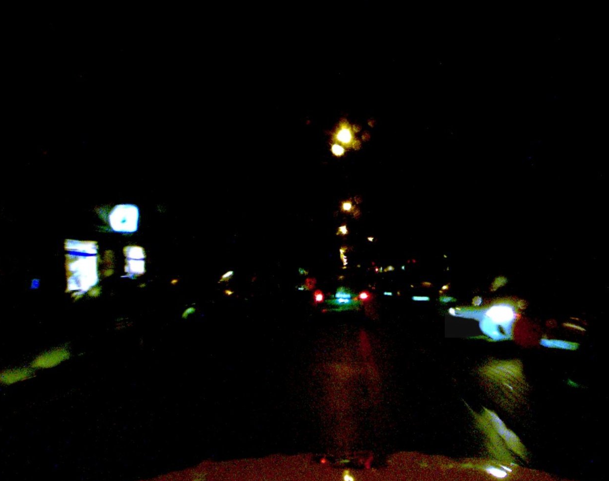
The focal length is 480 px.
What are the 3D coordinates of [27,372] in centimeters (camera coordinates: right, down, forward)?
(-367, 175, 659)

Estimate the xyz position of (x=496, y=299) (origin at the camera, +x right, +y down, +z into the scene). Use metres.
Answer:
(3.85, 1.16, 9.23)

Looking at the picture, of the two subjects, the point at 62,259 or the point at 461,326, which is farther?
the point at 62,259

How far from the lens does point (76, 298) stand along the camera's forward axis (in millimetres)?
8038

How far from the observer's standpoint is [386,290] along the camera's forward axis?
22755mm

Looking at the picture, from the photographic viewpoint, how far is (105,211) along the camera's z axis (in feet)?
56.0

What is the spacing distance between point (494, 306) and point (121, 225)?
42.3 ft

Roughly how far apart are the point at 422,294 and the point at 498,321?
620cm

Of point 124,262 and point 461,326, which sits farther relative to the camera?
point 124,262

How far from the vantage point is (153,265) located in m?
20.6

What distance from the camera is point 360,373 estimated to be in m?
7.49

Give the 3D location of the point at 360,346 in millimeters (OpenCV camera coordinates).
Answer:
(1254, 2303, 10371)

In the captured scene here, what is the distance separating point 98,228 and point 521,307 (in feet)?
45.2

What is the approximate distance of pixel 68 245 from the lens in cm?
1468

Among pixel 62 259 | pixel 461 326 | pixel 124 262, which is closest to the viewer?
pixel 461 326

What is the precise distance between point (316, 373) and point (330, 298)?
9253 mm

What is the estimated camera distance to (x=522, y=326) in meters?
7.00

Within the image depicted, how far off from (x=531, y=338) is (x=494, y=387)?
44.5 inches

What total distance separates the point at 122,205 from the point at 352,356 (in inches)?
488

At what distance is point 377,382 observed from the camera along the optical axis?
6.71 metres

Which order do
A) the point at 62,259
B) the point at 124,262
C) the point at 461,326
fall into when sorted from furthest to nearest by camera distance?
the point at 124,262, the point at 62,259, the point at 461,326

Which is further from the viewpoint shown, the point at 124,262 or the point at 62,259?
the point at 124,262

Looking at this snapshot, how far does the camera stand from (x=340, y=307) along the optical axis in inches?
660
